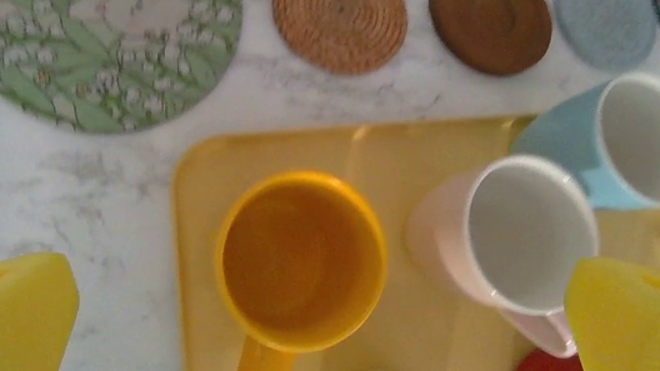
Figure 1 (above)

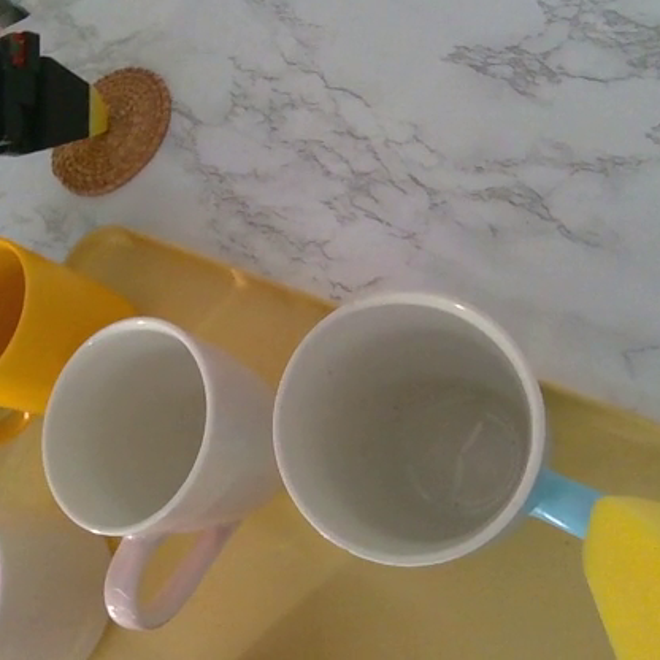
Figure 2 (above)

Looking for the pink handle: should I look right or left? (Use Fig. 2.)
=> Left.
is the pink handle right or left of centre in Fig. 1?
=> Right.
